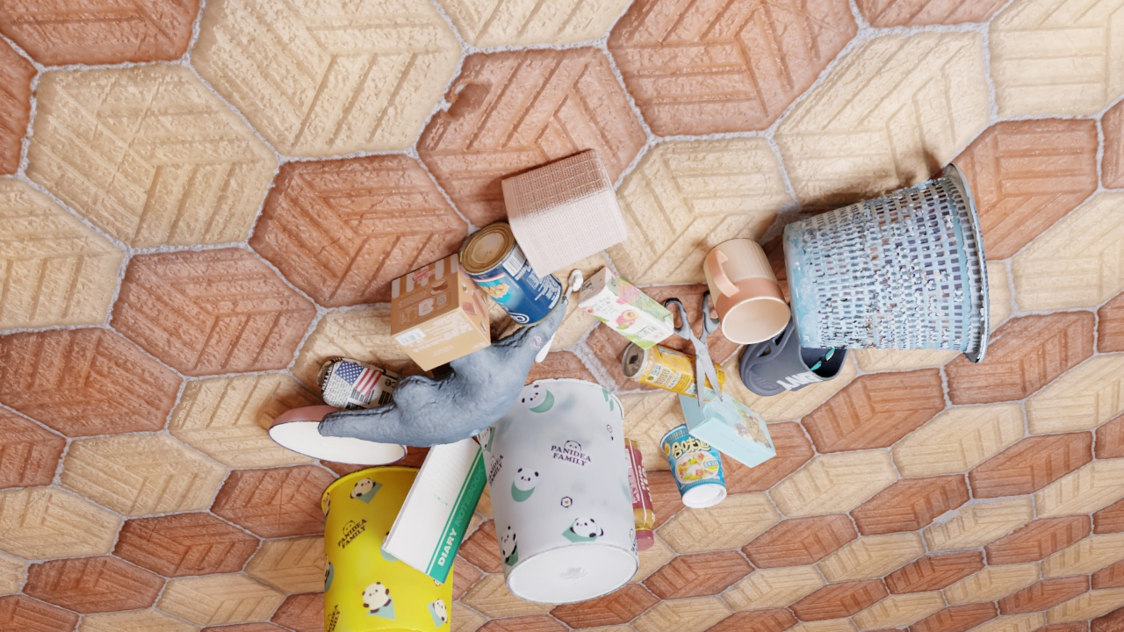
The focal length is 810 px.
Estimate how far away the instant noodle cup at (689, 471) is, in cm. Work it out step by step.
Opposite edges: (680, 424), (712, 506)
Real span ≈ 14.0 cm
Span in pixels = √((712 − 680)² + (506 − 424)²) = 88 px
Depth = focal length × real span / span in pixels = 810 × 14.0 / 88 = 128.9 cm
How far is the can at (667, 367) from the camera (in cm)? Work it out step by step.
Opposite edges: (622, 356), (723, 385)
Real span ≈ 14.9 cm
Span in pixels = √((723 − 622)² + (385 − 356)²) = 105 px
Depth = focal length × real span / span in pixels = 810 × 14.9 / 105 = 114.9 cm
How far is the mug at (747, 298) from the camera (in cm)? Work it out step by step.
Opposite edges: (722, 242), (764, 341)
Real span ≈ 13.1 cm
Span in pixels = √((764 − 722)² + (341 − 242)²) = 108 px
Depth = focal length × real span / span in pixels = 810 × 13.1 / 108 = 98.2 cm
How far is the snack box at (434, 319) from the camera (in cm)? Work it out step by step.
Opposite edges: (391, 333), (486, 294)
Real span ≈ 12.3 cm
Span in pixels = √((486 − 391)² + (333 − 294)²) = 103 px
Depth = focal length × real span / span in pixels = 810 × 12.3 / 103 = 96.7 cm
